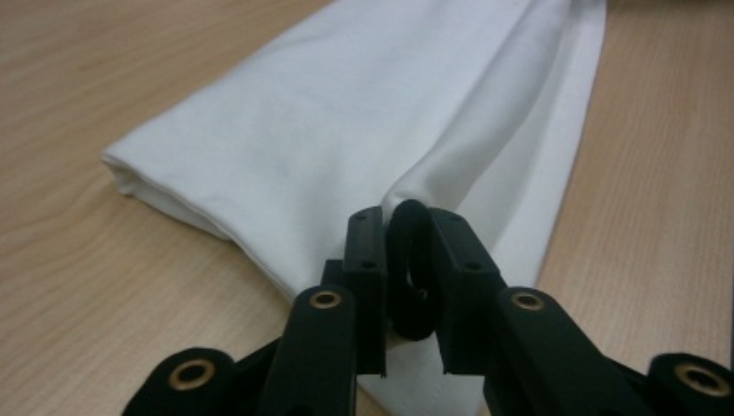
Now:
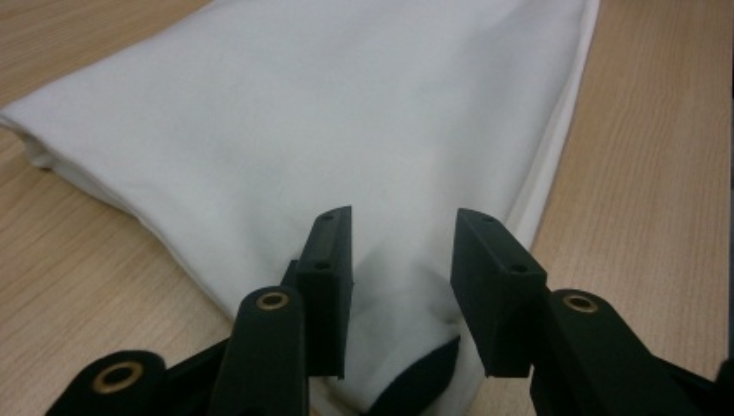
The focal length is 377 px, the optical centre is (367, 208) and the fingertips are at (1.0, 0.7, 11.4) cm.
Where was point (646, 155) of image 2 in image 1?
[654, 173]
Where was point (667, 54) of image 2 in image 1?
[675, 80]
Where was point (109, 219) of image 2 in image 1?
[183, 234]
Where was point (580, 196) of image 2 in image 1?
[592, 211]
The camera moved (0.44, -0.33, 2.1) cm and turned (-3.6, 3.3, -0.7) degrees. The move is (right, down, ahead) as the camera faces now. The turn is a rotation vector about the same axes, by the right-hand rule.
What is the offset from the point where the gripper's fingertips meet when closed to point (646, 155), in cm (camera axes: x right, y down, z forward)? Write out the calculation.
Same point in image 1: (654, 173)
Lens distortion: small
Corrected for the turn = (654, 173) rotated by (3.6, -3.3, 0.7) degrees = (624, 154)
Disparity in x = 624 - 646 = -22 px
Pixels from centre = 624 - 367 = 257 px
Depth = (focal length * move right - pixels from centre * move ahead) / disparity = (377 * 0.44 - 257 * 2.1) / (-22) = (165.88 - 539.7) / (-22) = -373.82 / (-22) = 17.0 cm
Right of the camera = (x - centre x) * depth / focal length = (646 - 367) * 17.0 / 377 = 12.6 cm
Down from the camera = (y - centre y) * depth / focal length = (155 - 208) * 17.0 / 377 = -2.4 cm
Offset = (right, down, depth) - fingertips = (12.6, -2.4, 17.0) - (1.0, 0.7, 11.4) = (11.6, -3.1, 5.6) cm
If I closed now, would that point be between the fingertips? no
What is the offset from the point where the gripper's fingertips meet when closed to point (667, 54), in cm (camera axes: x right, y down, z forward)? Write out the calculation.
Same point in image 1: (675, 80)
Lens distortion: small
Corrected for the turn = (675, 80) rotated by (3.6, -3.3, 0.7) degrees = (648, 63)
Disparity in x = 648 - 667 = -19 px
Pixels from centre = 648 - 367 = 281 px
Depth = (focal length * move right - pixels from centre * move ahead) / disparity = (377 * 0.44 - 281 * 2.1) / (-19) = (165.88 - 590.1) / (-19) = -424.22 / (-19) = 22.3 cm
Right of the camera: about 18.0 cm
Down from the camera: about -9.2 cm
Offset = (right, down, depth) - fingertips = (18.0, -9.2, 22.3) - (1.0, 0.7, 11.4) = (17.0, -9.9, 10.9) cm
If I closed now, would that point be between the fingertips? no
